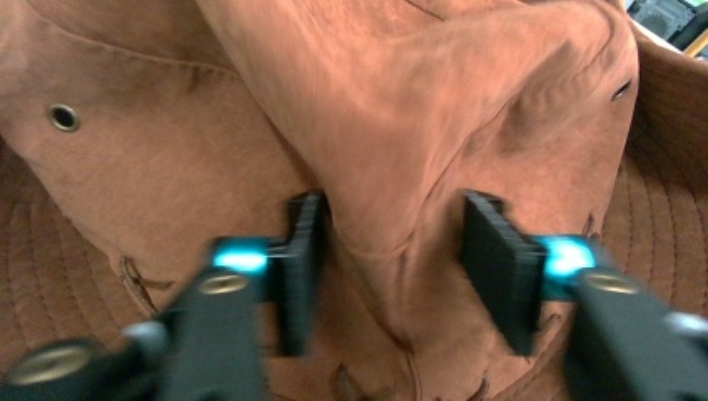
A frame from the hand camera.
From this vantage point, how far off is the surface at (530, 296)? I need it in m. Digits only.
0.076
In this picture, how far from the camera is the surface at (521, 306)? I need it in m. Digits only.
0.077
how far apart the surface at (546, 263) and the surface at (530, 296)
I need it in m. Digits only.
0.008
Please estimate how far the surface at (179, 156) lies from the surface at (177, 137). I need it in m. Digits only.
0.006
